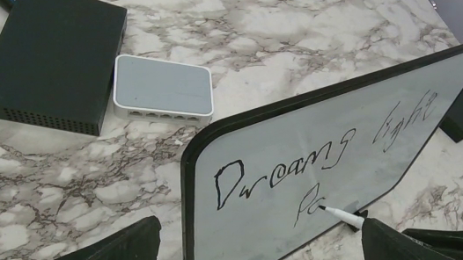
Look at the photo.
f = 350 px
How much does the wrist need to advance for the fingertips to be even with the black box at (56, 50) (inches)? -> approximately 9.3 inches
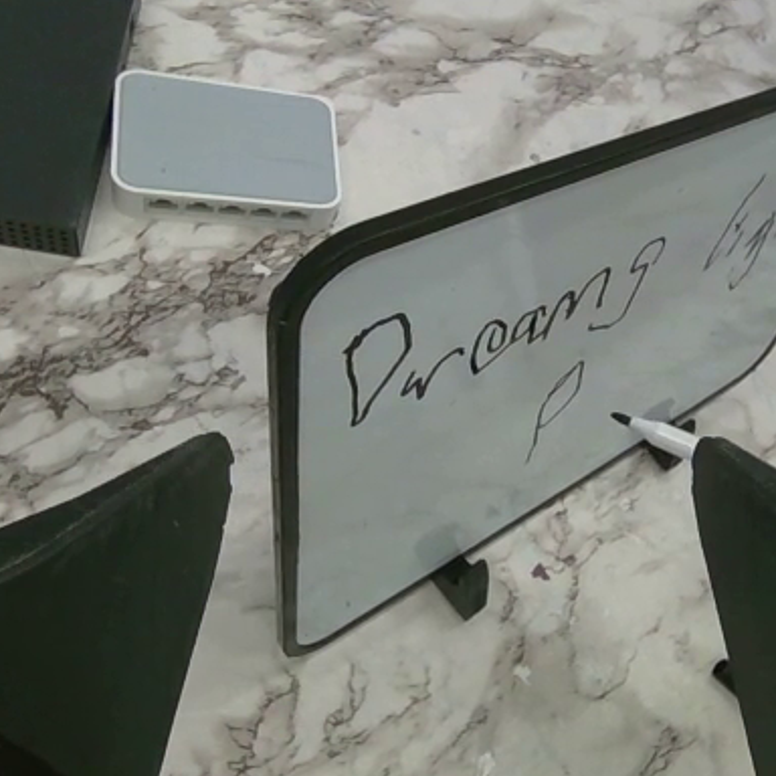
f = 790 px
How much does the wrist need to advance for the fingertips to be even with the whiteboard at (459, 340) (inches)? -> approximately 2.1 inches
